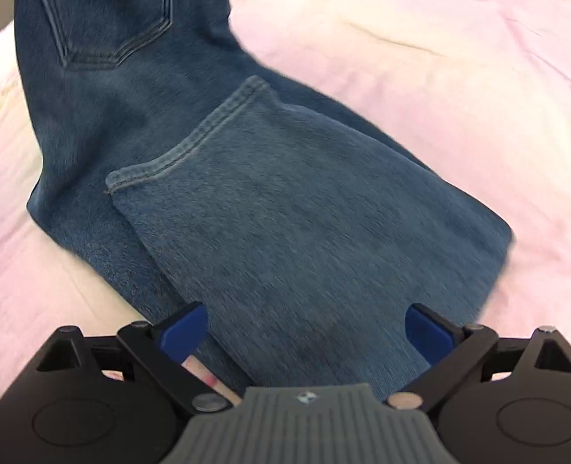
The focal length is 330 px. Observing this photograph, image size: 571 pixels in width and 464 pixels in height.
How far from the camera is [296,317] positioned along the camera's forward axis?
0.596ft

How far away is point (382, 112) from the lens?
30.2 cm

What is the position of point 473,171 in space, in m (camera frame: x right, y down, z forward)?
(0.172, -0.056, 0.266)

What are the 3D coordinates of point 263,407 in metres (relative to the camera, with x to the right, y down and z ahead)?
(-0.005, 0.032, 0.054)

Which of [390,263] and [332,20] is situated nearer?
[390,263]

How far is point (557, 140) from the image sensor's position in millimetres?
281

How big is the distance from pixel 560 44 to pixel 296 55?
1.557 feet

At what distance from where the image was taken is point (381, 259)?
0.610ft

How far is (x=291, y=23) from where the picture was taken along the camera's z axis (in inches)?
15.56

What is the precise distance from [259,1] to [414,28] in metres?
0.247

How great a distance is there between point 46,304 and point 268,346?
190mm

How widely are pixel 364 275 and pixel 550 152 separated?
28.7 cm

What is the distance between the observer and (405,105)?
30.6 cm

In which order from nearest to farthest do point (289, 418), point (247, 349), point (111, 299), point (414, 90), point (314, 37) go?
point (289, 418) < point (247, 349) < point (111, 299) < point (414, 90) < point (314, 37)

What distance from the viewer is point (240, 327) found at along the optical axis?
0.189 metres

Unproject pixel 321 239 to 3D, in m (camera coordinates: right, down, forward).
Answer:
(0.021, 0.004, 0.193)

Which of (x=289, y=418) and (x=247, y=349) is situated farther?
(x=247, y=349)

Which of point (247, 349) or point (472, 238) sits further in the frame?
point (472, 238)

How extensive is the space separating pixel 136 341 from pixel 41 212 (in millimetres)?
250

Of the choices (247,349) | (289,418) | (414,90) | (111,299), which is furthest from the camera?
(414,90)

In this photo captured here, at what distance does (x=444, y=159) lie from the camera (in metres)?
0.273

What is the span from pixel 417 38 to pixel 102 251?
0.444m

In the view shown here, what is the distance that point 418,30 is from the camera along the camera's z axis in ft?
1.254
